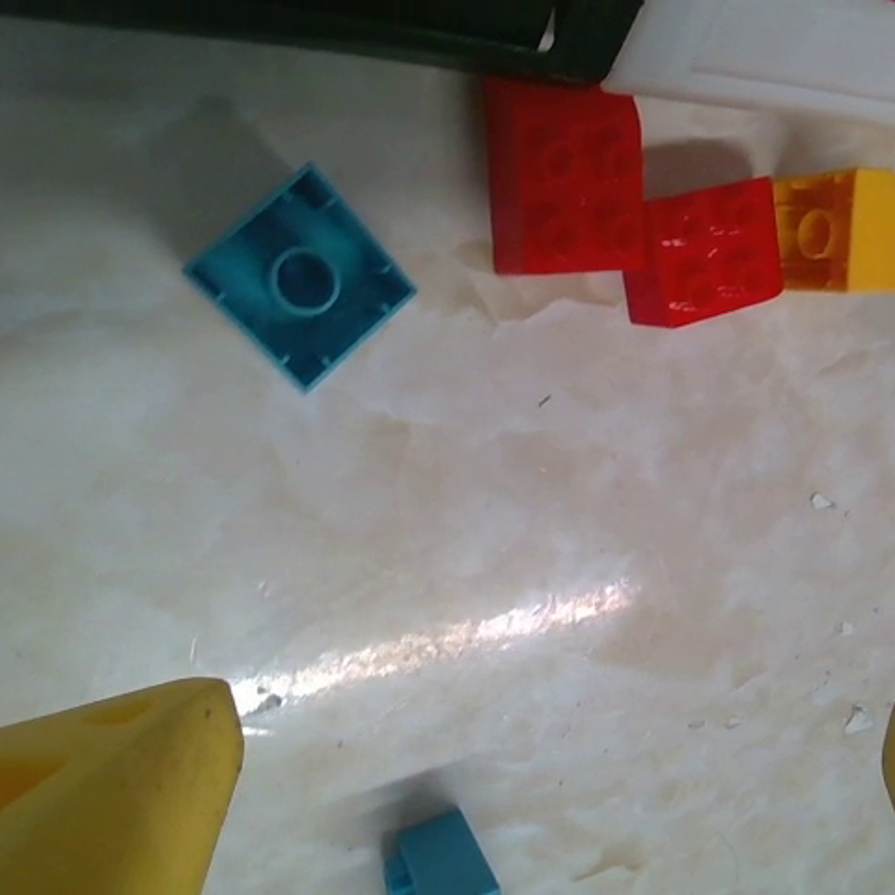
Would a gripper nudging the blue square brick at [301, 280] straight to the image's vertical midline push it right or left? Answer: right
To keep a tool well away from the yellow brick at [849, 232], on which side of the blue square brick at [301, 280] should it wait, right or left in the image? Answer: left
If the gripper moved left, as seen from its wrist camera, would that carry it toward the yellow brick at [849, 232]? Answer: no
